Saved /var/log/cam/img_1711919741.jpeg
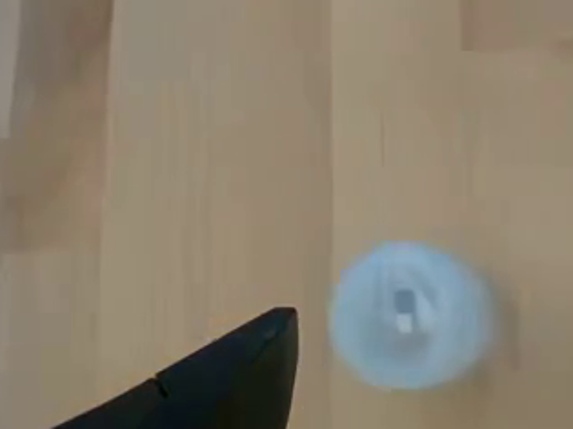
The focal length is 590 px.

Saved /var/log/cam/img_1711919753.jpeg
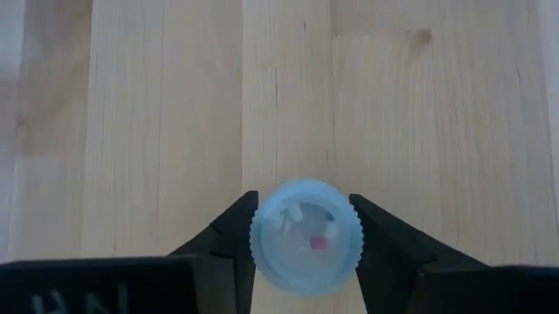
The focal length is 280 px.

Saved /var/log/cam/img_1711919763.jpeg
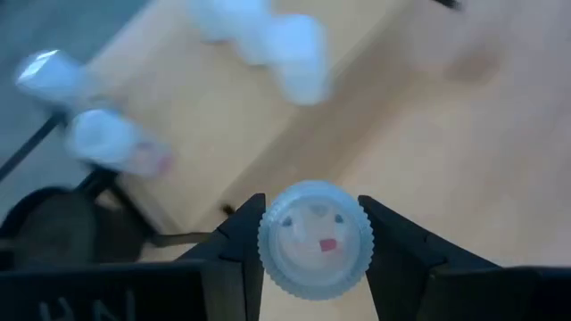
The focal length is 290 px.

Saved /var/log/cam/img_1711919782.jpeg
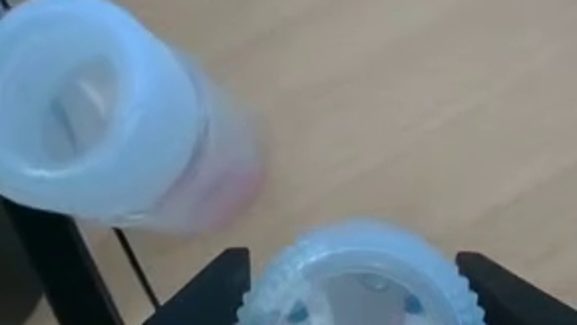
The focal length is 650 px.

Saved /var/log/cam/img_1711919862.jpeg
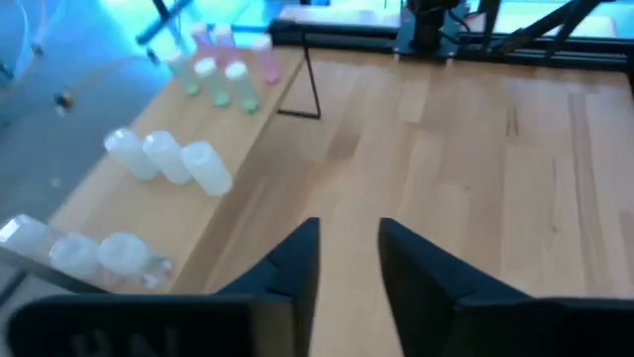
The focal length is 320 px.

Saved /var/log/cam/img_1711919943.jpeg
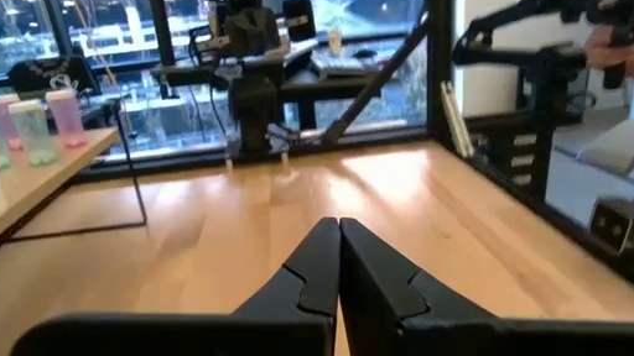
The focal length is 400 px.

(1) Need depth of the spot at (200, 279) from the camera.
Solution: 437 mm
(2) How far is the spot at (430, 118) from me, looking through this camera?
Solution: 826 mm
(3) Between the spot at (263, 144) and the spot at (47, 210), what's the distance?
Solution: 395 mm
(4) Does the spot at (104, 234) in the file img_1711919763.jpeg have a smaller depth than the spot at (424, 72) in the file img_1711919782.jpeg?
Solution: no
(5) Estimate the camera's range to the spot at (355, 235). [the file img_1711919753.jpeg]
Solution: 81 mm
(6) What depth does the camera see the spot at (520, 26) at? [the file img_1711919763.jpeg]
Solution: 356 mm
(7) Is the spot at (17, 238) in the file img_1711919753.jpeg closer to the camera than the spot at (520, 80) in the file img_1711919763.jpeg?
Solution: yes
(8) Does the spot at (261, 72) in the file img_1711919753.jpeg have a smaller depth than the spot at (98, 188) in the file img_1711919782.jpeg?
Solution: no
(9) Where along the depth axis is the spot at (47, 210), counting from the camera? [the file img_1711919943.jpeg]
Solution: 662 mm
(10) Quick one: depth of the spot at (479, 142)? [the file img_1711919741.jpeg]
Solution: 184 mm
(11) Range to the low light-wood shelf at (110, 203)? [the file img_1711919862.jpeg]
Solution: 375 mm
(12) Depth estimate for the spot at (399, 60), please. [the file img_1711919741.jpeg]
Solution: 202 mm
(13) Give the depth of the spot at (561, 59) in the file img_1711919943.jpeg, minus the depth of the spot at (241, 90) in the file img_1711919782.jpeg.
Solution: 680 mm
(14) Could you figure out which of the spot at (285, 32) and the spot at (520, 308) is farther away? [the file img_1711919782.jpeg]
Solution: the spot at (285, 32)
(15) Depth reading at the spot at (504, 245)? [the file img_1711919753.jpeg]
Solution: 123 mm
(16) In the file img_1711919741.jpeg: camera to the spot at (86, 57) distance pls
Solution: 262 mm
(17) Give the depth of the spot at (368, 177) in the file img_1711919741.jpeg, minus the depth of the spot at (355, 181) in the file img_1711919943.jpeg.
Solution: -448 mm
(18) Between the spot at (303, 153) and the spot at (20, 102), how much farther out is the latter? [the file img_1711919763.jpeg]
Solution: 1258 mm
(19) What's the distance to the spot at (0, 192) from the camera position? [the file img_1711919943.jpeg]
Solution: 283 mm
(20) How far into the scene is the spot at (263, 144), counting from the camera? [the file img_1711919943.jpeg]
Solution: 791 mm
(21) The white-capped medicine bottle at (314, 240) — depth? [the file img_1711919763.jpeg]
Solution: 85 mm
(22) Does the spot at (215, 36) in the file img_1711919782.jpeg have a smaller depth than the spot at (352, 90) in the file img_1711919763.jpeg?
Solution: yes
